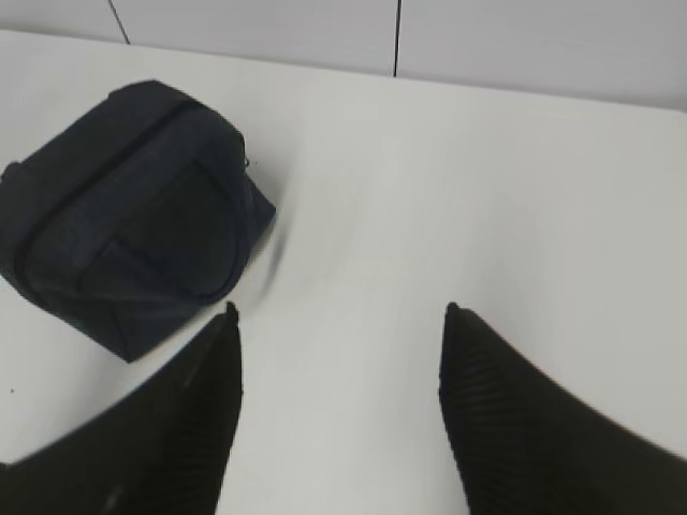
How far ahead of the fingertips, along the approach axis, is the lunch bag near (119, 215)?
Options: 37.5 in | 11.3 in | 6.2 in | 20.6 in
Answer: 11.3 in
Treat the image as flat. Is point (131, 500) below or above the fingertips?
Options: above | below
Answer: below
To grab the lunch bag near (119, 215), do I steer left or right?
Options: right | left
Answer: left
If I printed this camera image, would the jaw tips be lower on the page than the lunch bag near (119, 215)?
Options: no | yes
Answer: yes
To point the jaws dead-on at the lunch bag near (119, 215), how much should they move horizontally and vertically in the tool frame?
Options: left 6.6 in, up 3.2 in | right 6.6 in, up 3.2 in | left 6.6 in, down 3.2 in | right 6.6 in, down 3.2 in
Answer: left 6.6 in, down 3.2 in
